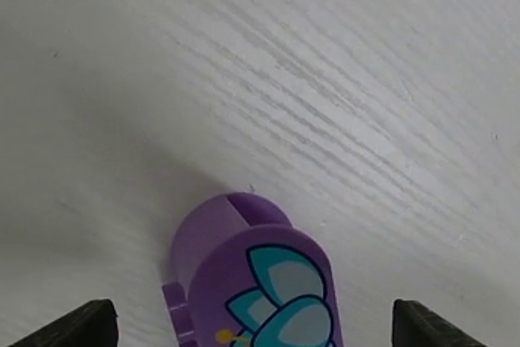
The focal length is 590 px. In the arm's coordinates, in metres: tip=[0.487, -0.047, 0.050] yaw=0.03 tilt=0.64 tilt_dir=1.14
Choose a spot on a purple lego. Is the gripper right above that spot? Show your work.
Purple lego: at (250, 296)
Going straight down, the gripper lands at: (250, 312)
Offset right in the picture ≈ 0.000 m
Offset up in the picture ≈ 0.004 m
Picture right, in the arm's axes = (cos(yaw), sin(yaw)) = (cos(0.03), sin(0.03)) = (1.000, 0.030)
Picture up, in the arm's axes = (-sin(yaw), cos(yaw)) = (-0.030, 1.000)
Move = offset right * picture right + offset up * picture up = 0.000 * (1.000, 0.030) + 0.004 * (-0.030, 1.000) = (0.000, 0.004) m
New position = tip + move = (0.487, -0.047) + (0.000, 0.004) = (0.487, -0.043) m
Distance to move = sqrt(0.000^2 + 0.004^2) = 0.004 m
Lined up (within 0.02 m)? 0.004 < 0.02, so yes
